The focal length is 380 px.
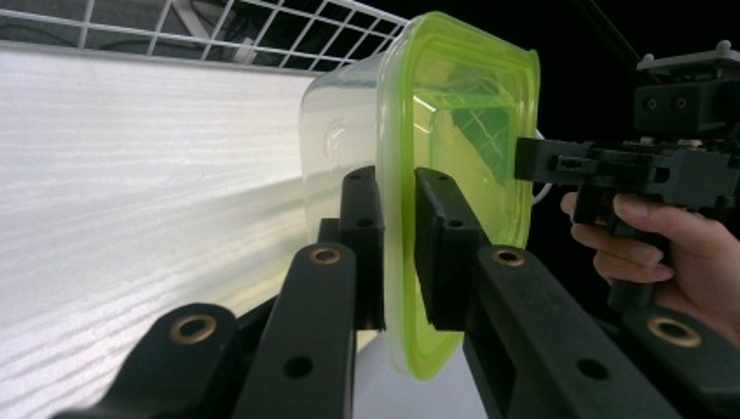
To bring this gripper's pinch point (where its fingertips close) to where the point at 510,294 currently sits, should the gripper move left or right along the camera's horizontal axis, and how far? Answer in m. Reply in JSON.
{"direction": "right", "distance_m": 0.020}

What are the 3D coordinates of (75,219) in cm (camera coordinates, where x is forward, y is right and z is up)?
(27.7, -21.7, -0.7)

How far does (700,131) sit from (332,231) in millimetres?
249

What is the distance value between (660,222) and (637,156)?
0.042 m

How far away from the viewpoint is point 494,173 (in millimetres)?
228

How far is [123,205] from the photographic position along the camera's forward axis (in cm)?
30.5

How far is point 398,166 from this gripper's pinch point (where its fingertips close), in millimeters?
8

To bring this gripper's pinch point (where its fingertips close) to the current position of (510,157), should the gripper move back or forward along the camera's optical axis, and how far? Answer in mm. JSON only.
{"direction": "forward", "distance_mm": 122}

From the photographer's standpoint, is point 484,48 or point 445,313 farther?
point 484,48

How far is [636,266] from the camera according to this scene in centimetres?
24.5

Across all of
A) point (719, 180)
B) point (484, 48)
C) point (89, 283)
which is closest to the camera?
point (484, 48)

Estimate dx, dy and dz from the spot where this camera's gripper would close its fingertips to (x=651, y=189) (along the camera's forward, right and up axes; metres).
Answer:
(0.096, 0.148, 0.006)

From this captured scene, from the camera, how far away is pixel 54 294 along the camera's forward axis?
0.249 m

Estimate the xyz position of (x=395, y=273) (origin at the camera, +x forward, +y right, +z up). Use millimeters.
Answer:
(120, 8, -20)

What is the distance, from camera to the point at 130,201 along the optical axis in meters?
0.310

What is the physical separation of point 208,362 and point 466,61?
177 mm

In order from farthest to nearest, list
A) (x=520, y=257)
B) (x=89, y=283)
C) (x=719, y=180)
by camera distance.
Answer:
(x=89, y=283) > (x=719, y=180) > (x=520, y=257)

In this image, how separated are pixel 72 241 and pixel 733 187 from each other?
0.426m

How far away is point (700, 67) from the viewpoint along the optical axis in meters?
0.238

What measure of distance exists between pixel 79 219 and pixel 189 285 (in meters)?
0.092

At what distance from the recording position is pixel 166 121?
374mm

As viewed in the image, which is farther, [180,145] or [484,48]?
[180,145]

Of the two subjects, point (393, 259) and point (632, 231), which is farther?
point (632, 231)

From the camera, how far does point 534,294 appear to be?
2.58 inches

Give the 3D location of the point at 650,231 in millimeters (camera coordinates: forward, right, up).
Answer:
(222, 165, -13)

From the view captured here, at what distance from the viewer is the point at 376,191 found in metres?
0.104

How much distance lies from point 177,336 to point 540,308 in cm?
5.7
